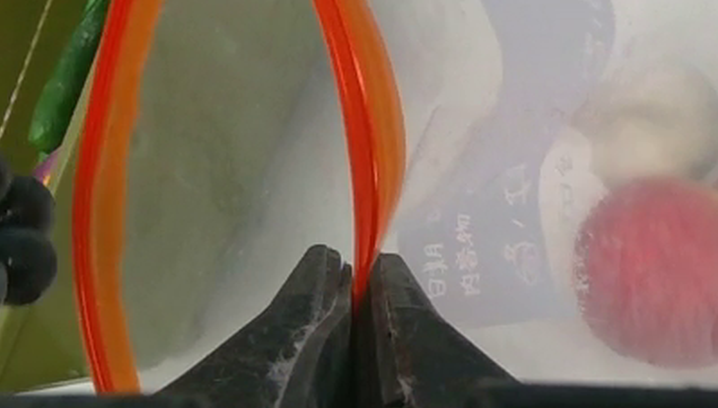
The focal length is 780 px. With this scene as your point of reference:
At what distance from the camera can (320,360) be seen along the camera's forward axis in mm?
97

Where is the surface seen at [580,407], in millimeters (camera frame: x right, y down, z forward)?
(10, 9, 34)

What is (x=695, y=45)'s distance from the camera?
1.126ft

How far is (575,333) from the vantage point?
1.114 ft

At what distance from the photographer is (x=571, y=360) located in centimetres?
34.0

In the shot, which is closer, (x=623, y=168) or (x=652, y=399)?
(x=652, y=399)

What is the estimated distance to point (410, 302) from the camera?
11.6 cm

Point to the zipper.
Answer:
(146,15)

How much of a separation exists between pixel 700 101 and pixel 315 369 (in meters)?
0.295

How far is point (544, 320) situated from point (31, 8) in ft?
1.528

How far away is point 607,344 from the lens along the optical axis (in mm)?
334

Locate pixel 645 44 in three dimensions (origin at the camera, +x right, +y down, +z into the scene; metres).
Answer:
(0.132, -0.074, 0.351)

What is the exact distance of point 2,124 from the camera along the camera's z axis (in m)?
0.627

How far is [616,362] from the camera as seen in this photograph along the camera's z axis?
33.3cm

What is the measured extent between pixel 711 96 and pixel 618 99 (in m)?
0.039

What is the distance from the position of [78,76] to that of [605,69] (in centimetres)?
41.0
